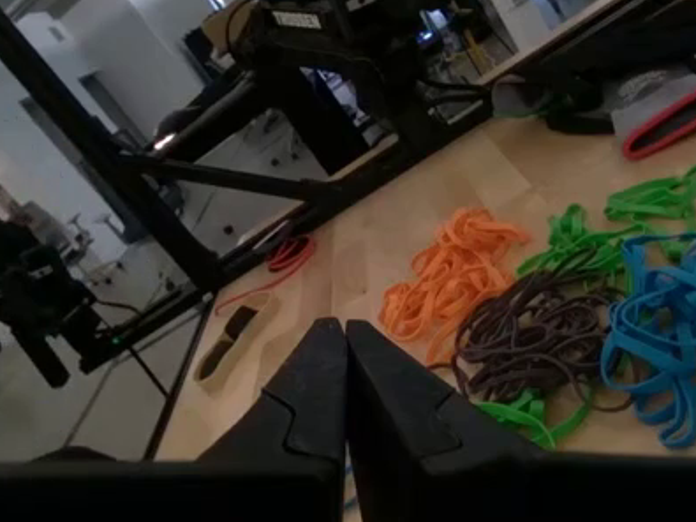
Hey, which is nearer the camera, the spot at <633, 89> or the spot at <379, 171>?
Of the spot at <633, 89> and the spot at <379, 171>, the shallower in depth is the spot at <633, 89>.
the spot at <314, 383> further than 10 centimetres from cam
No
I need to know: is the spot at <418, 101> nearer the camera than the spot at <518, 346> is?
No
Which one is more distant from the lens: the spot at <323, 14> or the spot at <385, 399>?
From the camera's viewpoint, the farther of the spot at <323, 14> and the spot at <385, 399> is the spot at <323, 14>.
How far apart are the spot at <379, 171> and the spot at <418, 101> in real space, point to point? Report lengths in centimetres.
Measured in 3D, the distance from the spot at <379, 171> to the spot at <418, 101> is 10.2 centimetres.
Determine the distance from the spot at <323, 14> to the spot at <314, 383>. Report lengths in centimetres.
The straight-line distance between the spot at <323, 14> and the spot at <314, 383> is 68.4 centimetres.
